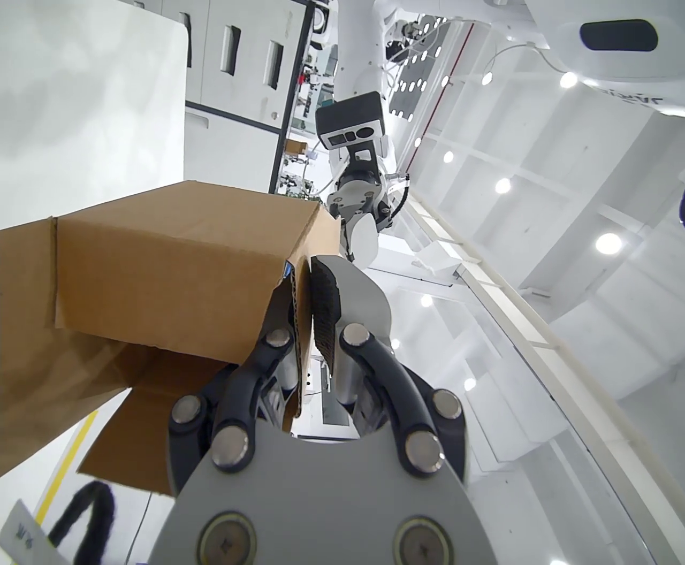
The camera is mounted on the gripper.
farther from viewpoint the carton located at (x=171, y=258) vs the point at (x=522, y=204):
the point at (x=522, y=204)
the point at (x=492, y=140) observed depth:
5.52 metres
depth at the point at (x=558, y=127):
4.29 metres
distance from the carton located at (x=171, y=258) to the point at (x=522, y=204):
6.27 metres
